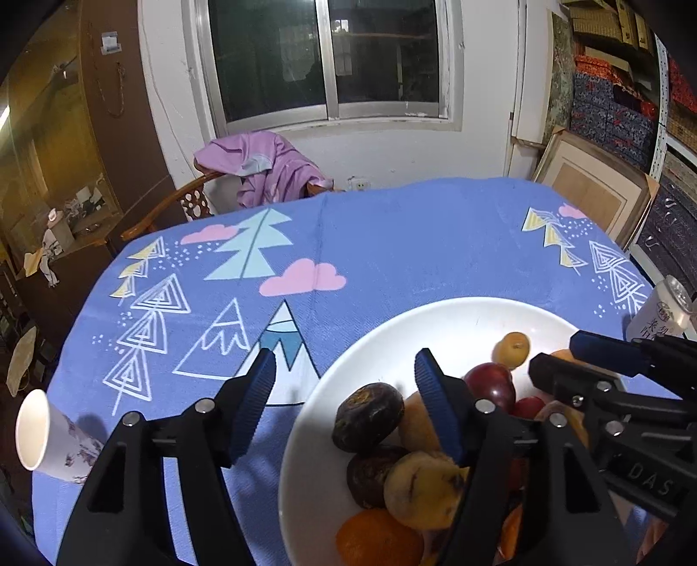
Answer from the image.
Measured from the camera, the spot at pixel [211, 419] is 7 centimetres away.
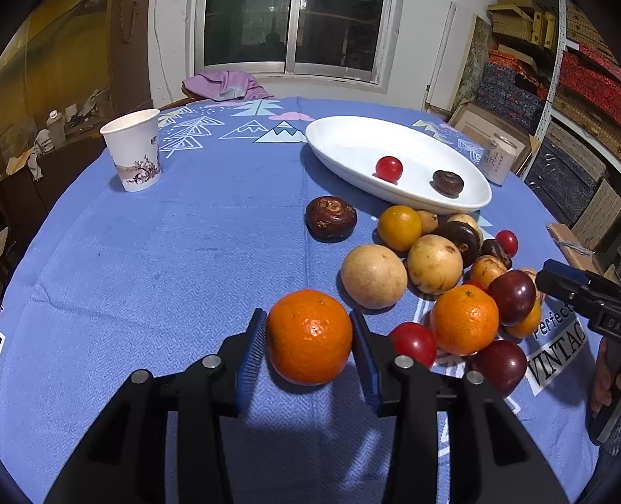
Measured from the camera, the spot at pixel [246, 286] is 16 centimetres away.
